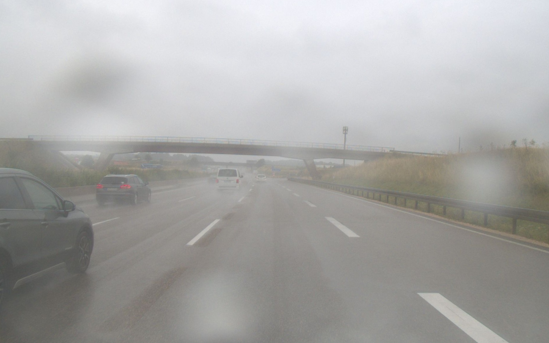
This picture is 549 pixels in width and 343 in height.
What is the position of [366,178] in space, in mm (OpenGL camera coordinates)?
(10822, -722, -59011)

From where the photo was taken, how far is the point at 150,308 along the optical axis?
5846 millimetres

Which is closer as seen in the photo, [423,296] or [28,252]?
[28,252]

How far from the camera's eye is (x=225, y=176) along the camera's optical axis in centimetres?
3888

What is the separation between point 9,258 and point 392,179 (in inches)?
1726

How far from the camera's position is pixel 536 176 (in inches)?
880

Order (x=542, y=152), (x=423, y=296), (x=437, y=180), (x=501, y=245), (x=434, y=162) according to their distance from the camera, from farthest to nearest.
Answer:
(x=434, y=162), (x=437, y=180), (x=542, y=152), (x=501, y=245), (x=423, y=296)

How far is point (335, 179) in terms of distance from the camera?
52.1 metres

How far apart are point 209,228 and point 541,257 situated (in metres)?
8.54

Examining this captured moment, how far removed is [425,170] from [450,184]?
8.78 m

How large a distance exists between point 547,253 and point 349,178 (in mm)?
59987

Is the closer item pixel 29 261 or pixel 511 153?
pixel 29 261

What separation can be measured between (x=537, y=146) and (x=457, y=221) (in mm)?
12797

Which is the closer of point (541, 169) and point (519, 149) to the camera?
point (541, 169)

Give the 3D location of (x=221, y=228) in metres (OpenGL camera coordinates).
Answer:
(-1.53, -1.55, -14.48)

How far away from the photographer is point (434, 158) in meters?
43.2

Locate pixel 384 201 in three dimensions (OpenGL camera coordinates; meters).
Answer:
(6.77, -1.74, -30.73)

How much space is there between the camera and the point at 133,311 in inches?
228

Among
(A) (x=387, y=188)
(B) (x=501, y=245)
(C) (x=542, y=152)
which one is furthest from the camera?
(A) (x=387, y=188)

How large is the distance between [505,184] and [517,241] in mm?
13909

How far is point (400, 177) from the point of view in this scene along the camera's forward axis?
44.7 m

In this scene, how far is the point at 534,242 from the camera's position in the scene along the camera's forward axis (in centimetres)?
1197

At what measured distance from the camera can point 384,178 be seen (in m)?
49.9
